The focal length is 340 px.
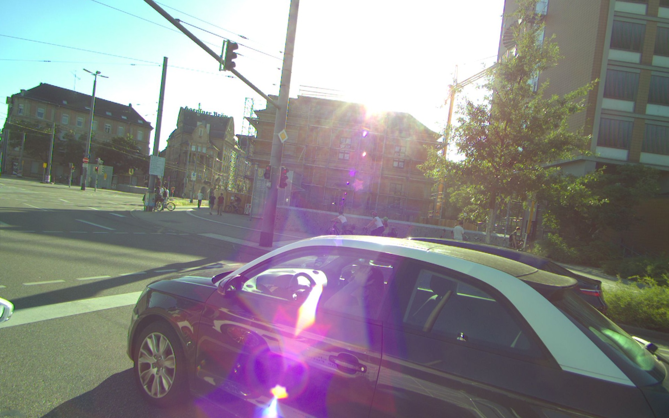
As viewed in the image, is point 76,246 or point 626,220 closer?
point 76,246

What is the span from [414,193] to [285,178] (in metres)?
26.8

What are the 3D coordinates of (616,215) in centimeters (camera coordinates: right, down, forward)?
(1747, -20, 2143)

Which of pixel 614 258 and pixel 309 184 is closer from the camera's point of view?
pixel 614 258

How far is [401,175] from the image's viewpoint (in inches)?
1501

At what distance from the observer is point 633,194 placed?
21.5 meters

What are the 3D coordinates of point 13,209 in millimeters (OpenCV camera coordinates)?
(-14122, -395, 15047)

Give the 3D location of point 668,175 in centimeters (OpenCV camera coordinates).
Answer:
(2571, -322, 2657)

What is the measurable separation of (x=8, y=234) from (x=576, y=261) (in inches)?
1080

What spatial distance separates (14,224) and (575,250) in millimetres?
28649

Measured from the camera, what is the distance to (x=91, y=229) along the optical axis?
1224 centimetres

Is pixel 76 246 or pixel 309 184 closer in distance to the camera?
pixel 76 246

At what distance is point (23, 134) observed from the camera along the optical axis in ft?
205

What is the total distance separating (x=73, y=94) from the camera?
77.2m

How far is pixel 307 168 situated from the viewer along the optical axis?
125ft

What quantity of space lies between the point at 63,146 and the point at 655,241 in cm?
9002

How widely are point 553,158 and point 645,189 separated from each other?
1758cm

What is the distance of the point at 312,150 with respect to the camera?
37993 mm

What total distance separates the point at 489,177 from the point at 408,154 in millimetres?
29492

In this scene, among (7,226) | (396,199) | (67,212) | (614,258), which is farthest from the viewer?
(396,199)

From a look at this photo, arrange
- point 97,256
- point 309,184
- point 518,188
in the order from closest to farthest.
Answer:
point 97,256, point 518,188, point 309,184

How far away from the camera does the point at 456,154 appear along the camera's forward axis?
32.1 ft

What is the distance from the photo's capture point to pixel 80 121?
7577 centimetres
